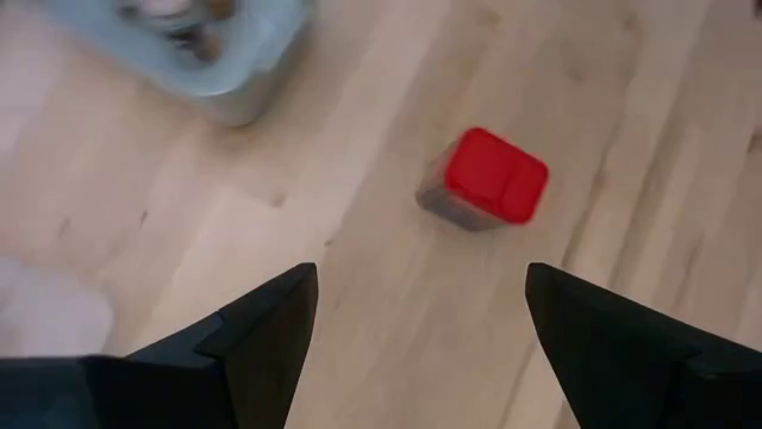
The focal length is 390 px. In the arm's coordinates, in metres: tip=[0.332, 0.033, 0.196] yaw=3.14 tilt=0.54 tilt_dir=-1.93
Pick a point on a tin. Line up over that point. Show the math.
Tin: at (487, 179)
Where the gripper would land: (347, 281)
Error right in the image ≈ 0.080 m
Error up in the image ≈ 0.064 m
Image right, in the arm's axes = (cos(yaw), sin(yaw)) = (cos(3.14), sin(3.14)) = (-1.000, 0.002)
Image up, in the arm's axes = (-sin(yaw), cos(yaw)) = (-0.002, -1.000)
Move = error right × image right + error up × image up = 0.080 × (-1.000, 0.002) + 0.064 × (-0.002, -1.000) = (-0.080, -0.064) m
Goal = tip + move = (0.332, 0.033) + (-0.080, -0.064) = (0.252, -0.031) m
Length of the move = √((-0.080)² + (-0.064)²) = 0.102 m
Lined up already (within 0.02 m)? 0.102 ≥ 0.02, so no
